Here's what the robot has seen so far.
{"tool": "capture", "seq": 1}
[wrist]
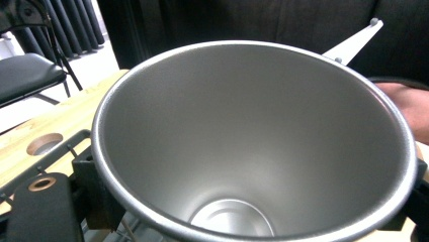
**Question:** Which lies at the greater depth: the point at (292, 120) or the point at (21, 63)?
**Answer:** The point at (21, 63)

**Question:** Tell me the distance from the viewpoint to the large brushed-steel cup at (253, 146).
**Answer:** 13.4 centimeters

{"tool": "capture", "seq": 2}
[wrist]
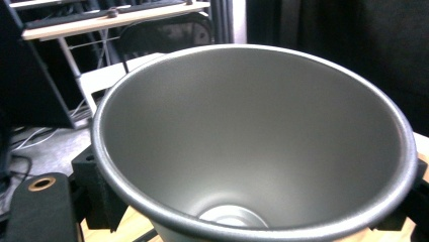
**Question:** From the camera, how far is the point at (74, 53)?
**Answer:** 169.0 centimeters

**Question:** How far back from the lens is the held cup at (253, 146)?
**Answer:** 13.5 centimeters

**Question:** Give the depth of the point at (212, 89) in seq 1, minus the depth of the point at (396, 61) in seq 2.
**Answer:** -87.3 centimeters

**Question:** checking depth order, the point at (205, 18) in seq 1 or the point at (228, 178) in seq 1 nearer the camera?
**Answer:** The point at (228, 178) in seq 1

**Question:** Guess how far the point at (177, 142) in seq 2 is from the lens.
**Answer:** 11.6 centimeters

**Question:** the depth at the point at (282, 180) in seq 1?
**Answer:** 12.3 centimeters

